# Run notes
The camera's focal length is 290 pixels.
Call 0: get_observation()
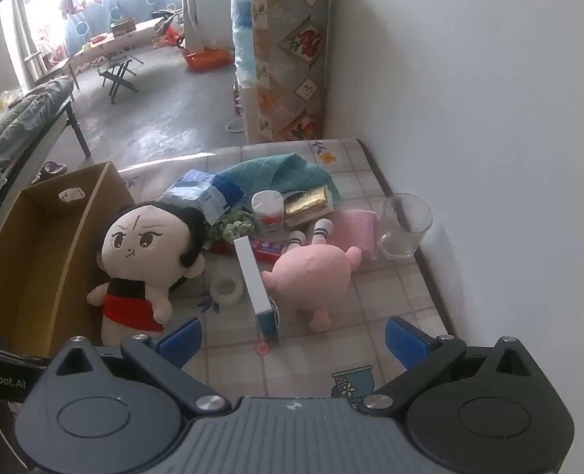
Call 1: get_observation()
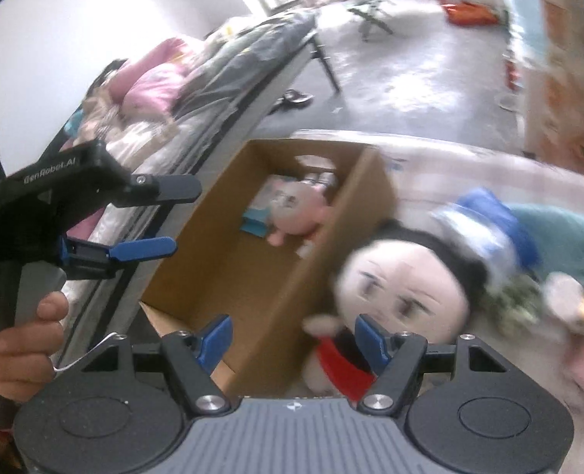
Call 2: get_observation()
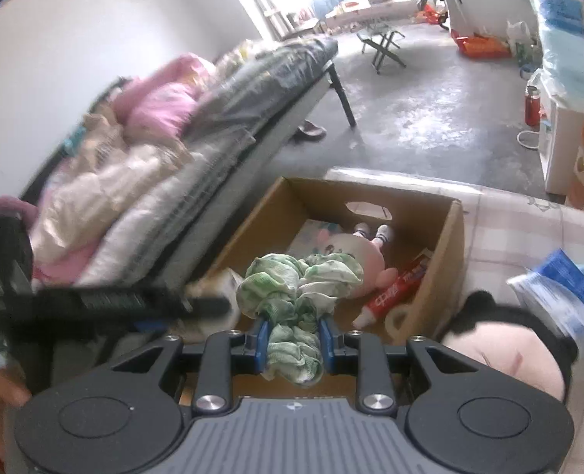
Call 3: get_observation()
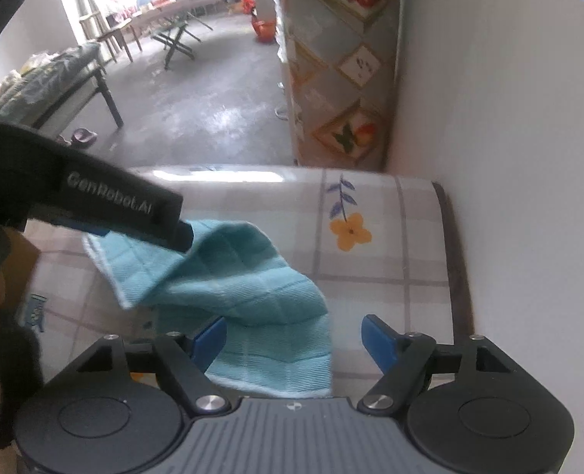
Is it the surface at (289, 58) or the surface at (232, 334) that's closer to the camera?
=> The surface at (232, 334), by the look of it.
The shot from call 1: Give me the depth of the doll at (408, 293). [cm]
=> It's 23.6cm away.
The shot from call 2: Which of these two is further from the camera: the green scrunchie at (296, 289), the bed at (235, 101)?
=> Farther: the bed
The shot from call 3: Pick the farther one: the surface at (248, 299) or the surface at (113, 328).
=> Looks like the surface at (113, 328).
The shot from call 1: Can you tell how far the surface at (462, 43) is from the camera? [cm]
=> 118.4cm, roughly.
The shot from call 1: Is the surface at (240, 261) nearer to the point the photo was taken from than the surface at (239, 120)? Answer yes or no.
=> yes
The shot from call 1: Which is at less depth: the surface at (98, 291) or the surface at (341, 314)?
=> Going with the surface at (341, 314).
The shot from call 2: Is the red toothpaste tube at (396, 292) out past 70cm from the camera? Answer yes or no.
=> no
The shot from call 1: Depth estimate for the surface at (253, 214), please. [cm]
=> Somewhere near 53.5cm.
